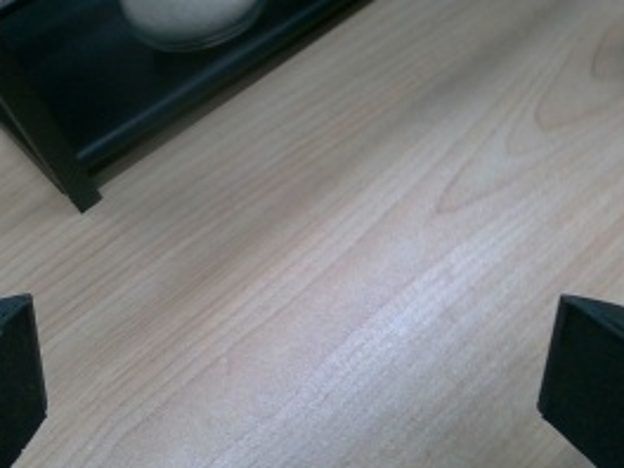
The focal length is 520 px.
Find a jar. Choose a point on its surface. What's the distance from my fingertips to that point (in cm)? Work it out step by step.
Where the fingertips would meet: pixel (282, 318), depth ≈ 11.4 cm
Jar: pixel (178, 24), depth ≈ 20.7 cm
Ahead = object depth − fingertip depth = 20.7 − 11.4 = 9.3 cm
Right of the fingertips ≈ -3.4 cm
Down from the fingertips ≈ -11.2 cm
Total distance = √(ahead² + right² + down²) = √(9.3² + (-3.4)² + (-11.2)²) = 14.9 cm
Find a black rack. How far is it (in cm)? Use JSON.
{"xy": [76, 88], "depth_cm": 22.5}
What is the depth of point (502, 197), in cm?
14.4
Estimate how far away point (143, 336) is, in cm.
14.8
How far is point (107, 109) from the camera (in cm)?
20.7
